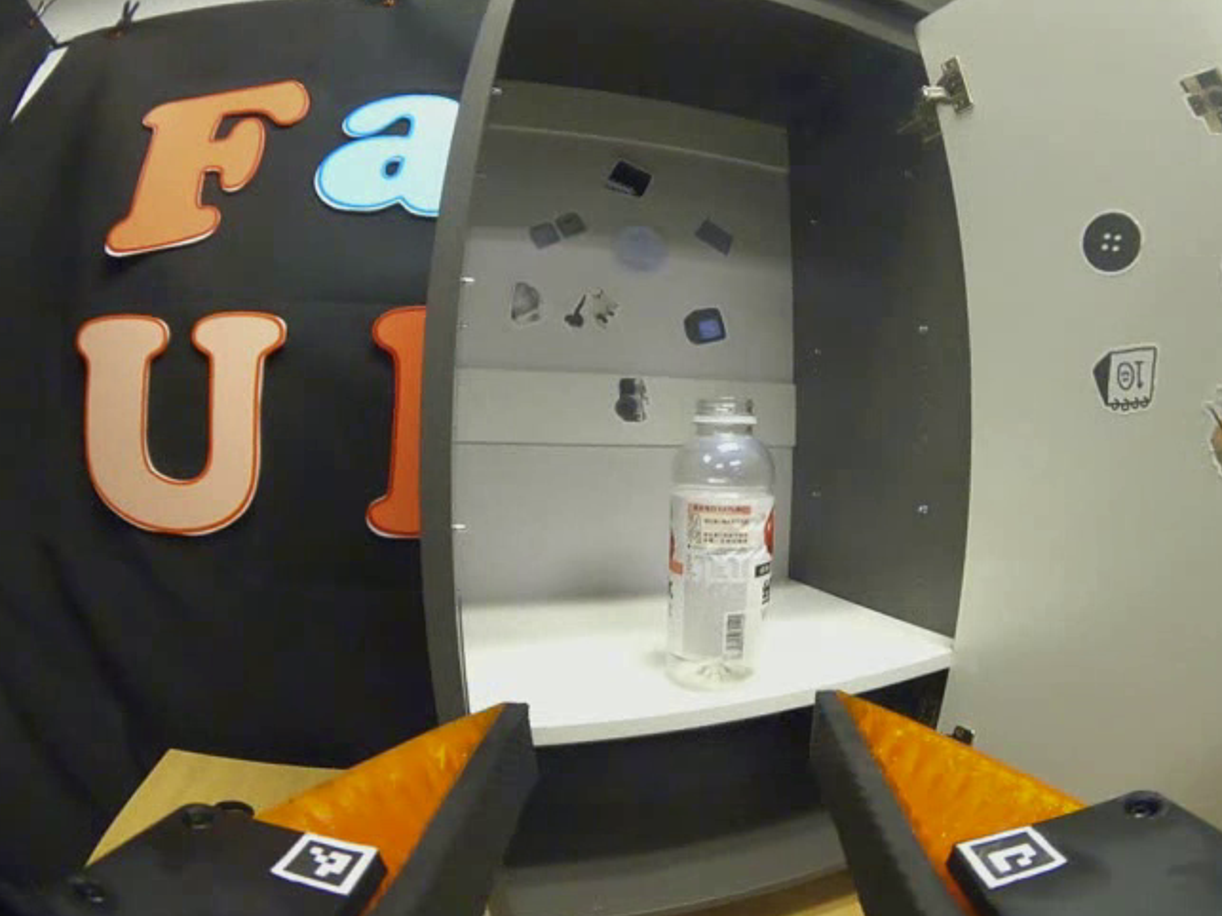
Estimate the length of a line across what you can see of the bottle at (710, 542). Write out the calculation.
Actual size ≈ 5.9 cm
Endpoints: (671, 541), (772, 544)
Size in pixels = √((772 - 671)² + (544 - 541)²) = 101 px
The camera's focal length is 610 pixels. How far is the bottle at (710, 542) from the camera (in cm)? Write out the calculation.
Depth = focal length × actual size / size in pixels = 610 × 5.9 / 101 = 35.6 cm
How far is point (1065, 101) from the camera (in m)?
0.284
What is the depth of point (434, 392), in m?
0.261
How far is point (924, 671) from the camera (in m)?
0.377
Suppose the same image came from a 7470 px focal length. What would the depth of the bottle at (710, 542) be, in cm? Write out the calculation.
Depth = focal length × actual size / size in pixels = 7470 × 5.9 / 101 = 436.4 cm
